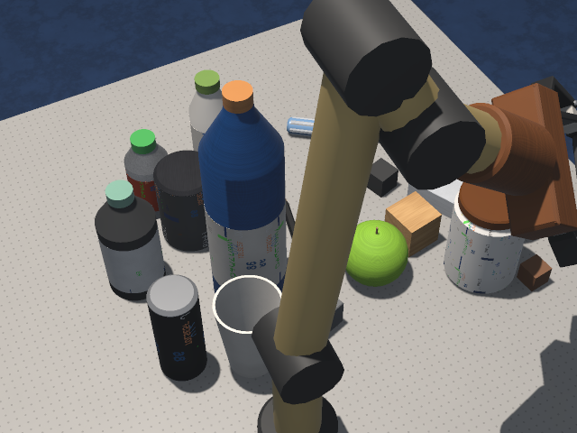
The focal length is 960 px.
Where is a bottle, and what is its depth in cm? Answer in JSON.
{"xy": [243, 190], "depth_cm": 96.3}
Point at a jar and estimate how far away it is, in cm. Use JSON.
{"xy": [480, 241], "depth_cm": 106.8}
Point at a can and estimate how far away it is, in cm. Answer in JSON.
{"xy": [178, 327], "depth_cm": 98.6}
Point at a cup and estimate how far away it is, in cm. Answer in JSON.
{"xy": [242, 315], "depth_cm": 107.2}
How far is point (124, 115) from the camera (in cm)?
135.1
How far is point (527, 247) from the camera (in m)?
1.189
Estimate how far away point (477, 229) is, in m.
1.061
